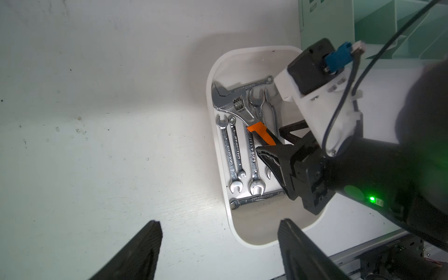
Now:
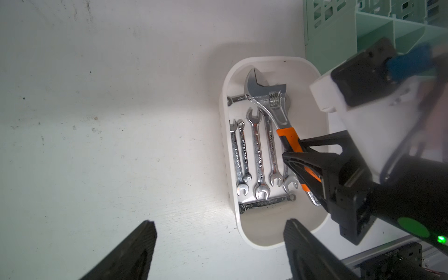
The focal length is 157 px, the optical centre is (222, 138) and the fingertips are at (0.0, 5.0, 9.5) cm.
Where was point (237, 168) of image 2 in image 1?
[230, 165]
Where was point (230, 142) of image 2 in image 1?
[219, 139]
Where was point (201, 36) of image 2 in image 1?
[186, 28]
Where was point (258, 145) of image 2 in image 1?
[250, 139]
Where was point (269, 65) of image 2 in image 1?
[257, 56]
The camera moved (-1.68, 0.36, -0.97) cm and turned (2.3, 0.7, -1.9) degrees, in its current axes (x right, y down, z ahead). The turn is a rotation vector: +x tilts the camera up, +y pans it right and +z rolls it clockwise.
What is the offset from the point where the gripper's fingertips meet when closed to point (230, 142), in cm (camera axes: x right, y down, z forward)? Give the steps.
In image 1: (219, 139)
Lens distortion: small
Corrected for the turn = (219, 139) rotated by (-2.3, -0.7, 1.9) degrees = (217, 145)
Disparity in x = 217 − 230 = -13 px
Pixels from centre = 217 − 222 = -5 px
Depth = (focal length × move right − pixels from centre × move ahead) ÷ disparity = (157 × (-1.68) − (-5) × (-0.97)) ÷ (-13) = (-263.76 − 4.85) ÷ (-13) = -268.61 ÷ (-13) = 20.7 cm
Right of the camera = (x − centre x) × depth ÷ focal length = (230 − 222) × 20.7 ÷ 157 = 1.1 cm
Down from the camera = (y − centre y) × depth ÷ focal length = (142 − 138) × 20.7 ÷ 157 = 0.5 cm
Offset = (right, down, depth) − fingertips = (1.1, 0.5, 20.7) − (0.0, 5.0, 9.5) = (1.1, -4.5, 11.2) cm
Would closing now pinch that exact spot? no
